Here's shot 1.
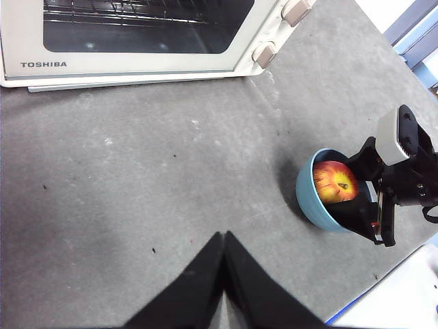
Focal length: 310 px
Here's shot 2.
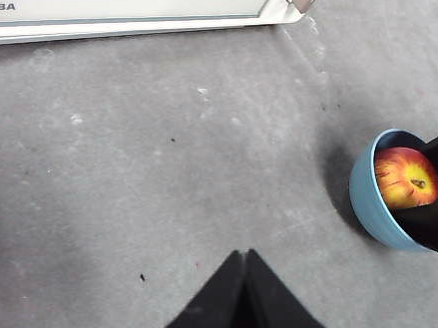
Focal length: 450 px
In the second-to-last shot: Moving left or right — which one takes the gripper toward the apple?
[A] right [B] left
[A]

